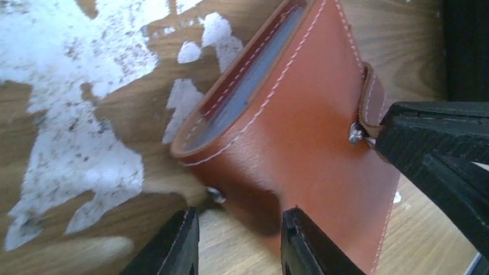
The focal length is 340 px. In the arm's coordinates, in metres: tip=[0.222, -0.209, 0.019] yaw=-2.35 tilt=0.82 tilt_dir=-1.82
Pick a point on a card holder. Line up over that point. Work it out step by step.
Card holder: at (269, 140)
Spot straight below the gripper: (235, 228)
Error right in the image ≈ 0.002 m
Error up in the image ≈ 0.026 m
Image right, in the arm's axes = (cos(yaw), sin(yaw)) = (cos(-2.35), sin(-2.35)) = (-0.703, -0.711)
Image up, in the arm's axes = (-sin(yaw), cos(yaw)) = (0.711, -0.703)
Move = error right * image right + error up * image up = 0.002 * (-0.703, -0.711) + 0.026 * (0.711, -0.703) = (0.017, -0.020) m
Goal = tip + move = (0.222, -0.209) + (0.017, -0.020) = (0.239, -0.229) m
Length of the move = sqrt(0.017^2 + (-0.020)^2) = 0.026 m
Lined up already (within 0.02 m)? 0.026 >= 0.02, so no
